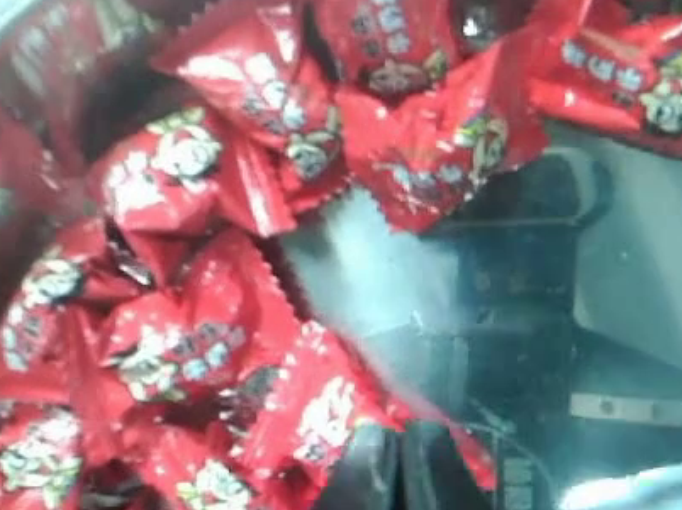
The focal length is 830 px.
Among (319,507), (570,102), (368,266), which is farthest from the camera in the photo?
(368,266)

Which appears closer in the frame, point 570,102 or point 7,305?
point 570,102

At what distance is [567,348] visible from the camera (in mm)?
153

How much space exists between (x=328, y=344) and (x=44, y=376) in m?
0.051

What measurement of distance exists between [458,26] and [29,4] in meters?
0.067

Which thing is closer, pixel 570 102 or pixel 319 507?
pixel 319 507

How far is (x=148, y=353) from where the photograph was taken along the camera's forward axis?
5.89 inches

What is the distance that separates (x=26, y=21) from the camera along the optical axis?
0.433 feet

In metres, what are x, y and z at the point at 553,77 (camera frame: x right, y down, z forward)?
(0.035, -0.030, 0.138)

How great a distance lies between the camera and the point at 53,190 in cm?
16.5

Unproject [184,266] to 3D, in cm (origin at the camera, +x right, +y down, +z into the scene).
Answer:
(-2.8, 0.2, 15.1)

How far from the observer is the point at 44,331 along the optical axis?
0.504 feet

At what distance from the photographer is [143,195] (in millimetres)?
144

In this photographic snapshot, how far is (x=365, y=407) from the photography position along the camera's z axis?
0.481ft

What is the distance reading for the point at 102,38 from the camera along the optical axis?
14.5 cm

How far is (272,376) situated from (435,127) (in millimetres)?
56

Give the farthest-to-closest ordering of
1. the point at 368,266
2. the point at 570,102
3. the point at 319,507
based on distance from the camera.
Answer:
the point at 368,266
the point at 570,102
the point at 319,507

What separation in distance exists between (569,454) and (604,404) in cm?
1.2

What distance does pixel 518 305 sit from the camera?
0.505 ft

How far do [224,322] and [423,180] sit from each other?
44mm

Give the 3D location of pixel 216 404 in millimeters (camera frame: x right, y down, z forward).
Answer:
(-23, 28, 159)

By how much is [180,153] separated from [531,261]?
6.6 centimetres

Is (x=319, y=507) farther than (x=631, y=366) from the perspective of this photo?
No
